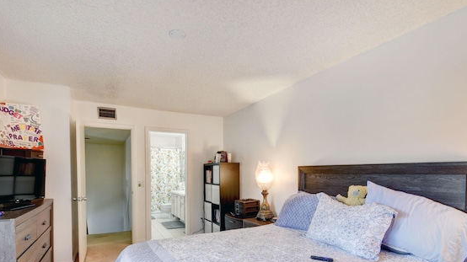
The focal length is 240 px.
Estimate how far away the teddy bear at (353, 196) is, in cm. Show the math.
Edge pixels: (336, 195), (366, 195)
Real size ≈ 26.6 cm
Size in the image = 366 - 336 = 30 px
Depth = focal length * real size / size in the image = 240 * 26.6 / 30 = 212.8 cm
